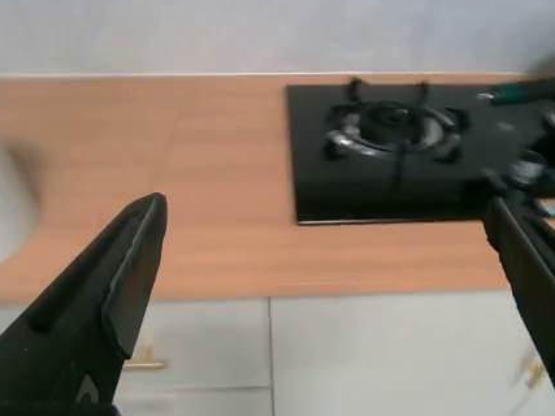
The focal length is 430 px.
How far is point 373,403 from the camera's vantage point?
2.175 feet

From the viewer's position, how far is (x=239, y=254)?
474 mm

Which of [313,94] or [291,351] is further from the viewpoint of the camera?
[313,94]

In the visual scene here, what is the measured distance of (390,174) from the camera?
58.4 cm

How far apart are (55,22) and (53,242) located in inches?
21.60

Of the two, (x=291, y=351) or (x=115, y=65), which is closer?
(x=291, y=351)

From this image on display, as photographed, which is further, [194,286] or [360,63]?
[360,63]

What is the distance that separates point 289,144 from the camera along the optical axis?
2.161 feet

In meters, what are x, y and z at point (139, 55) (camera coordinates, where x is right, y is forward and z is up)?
(-0.279, 0.876, 0.309)

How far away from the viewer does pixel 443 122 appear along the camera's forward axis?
0.68m

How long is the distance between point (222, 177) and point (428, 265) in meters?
0.30

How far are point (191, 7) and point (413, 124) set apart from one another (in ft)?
1.56

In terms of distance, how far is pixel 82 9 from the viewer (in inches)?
32.41

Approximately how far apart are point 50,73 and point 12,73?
0.255 ft

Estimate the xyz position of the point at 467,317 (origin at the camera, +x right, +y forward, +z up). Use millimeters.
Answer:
(221, 479, -128)

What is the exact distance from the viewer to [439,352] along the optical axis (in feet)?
1.78

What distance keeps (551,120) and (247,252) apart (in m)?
0.58

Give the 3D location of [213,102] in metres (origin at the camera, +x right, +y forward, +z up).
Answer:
(-0.117, 0.790, 0.194)

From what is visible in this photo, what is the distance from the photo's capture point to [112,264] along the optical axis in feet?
0.35

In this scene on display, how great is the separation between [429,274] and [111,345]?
406 mm

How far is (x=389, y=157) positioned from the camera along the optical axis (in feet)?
2.03
